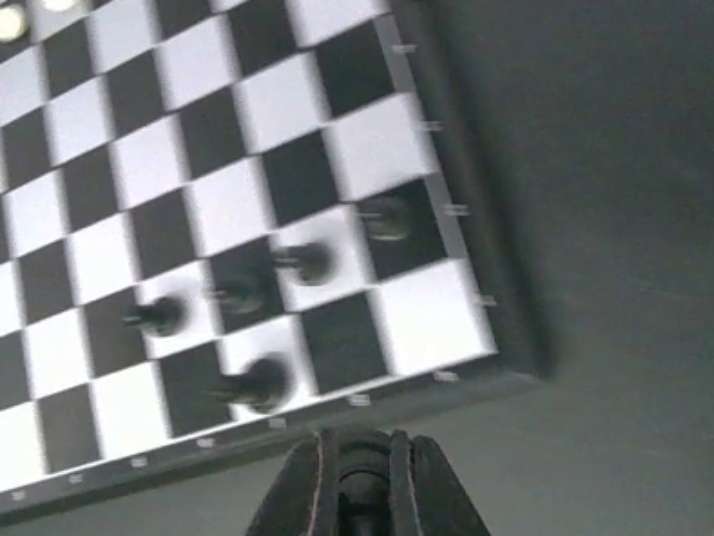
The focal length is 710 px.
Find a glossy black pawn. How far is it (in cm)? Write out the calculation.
Pixel: (162, 317)
Edge pixels: (127, 316), (185, 316)
Size in the image = 185 − 127 = 58 px
Physical size ≈ 2.1 cm
Distance from the camera = focal length × physical size / size in the image = 710 × 2.1 / 58 = 25.7 cm
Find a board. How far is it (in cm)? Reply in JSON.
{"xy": [231, 93], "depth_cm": 28.0}
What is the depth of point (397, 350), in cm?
23.9
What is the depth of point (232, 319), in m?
0.26
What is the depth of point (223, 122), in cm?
27.9
